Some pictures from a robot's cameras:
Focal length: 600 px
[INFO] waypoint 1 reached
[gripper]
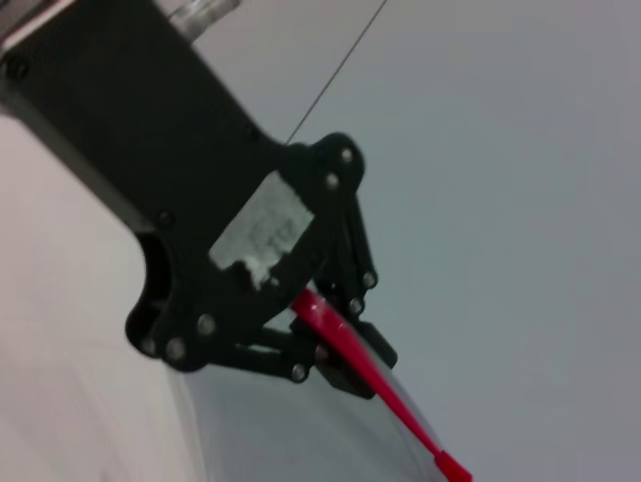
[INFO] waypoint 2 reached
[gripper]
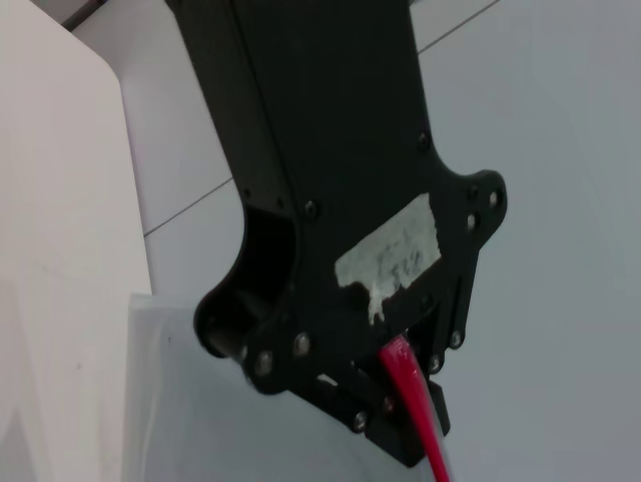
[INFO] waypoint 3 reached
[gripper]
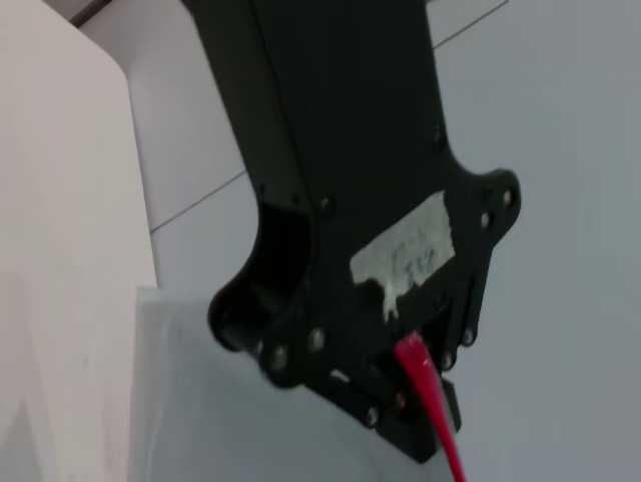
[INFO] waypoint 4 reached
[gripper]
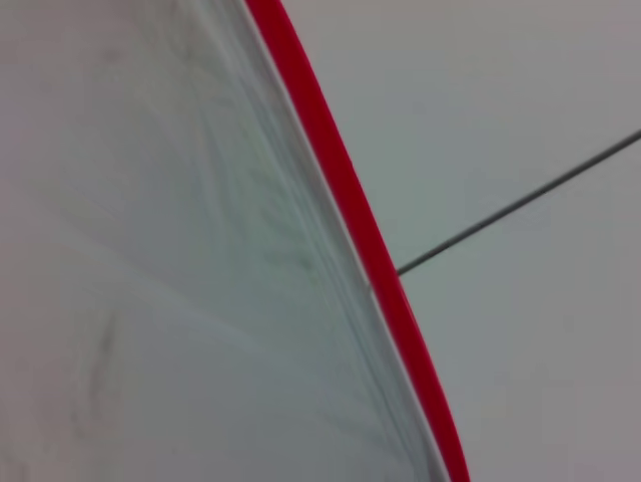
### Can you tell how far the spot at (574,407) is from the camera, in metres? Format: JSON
{"answer_m": 0.253}

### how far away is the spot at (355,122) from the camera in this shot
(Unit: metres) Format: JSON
{"answer_m": 0.308}

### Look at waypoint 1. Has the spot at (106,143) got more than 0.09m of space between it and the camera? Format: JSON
{"answer": true}

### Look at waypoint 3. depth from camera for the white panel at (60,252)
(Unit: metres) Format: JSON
{"answer_m": 0.429}

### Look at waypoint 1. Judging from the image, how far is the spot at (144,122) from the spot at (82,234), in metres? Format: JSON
{"answer_m": 0.433}

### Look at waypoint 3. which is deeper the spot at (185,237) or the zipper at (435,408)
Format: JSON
{"answer": "spot at (185,237)"}

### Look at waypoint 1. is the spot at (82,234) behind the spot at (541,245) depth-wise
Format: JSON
{"answer": true}

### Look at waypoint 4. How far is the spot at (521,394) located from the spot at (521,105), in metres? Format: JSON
{"answer_m": 0.132}

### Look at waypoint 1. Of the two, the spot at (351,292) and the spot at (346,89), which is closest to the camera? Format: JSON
{"answer": "spot at (351,292)"}

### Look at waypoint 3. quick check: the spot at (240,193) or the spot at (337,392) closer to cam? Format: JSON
{"answer": "spot at (337,392)"}

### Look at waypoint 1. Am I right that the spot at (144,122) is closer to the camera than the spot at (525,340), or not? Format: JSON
{"answer": true}

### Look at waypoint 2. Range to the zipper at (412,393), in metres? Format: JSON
{"answer_m": 0.159}

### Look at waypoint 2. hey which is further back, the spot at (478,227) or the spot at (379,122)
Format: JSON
{"answer": "spot at (478,227)"}

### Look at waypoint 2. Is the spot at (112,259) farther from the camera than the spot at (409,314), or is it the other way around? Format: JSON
{"answer": "spot at (112,259)"}

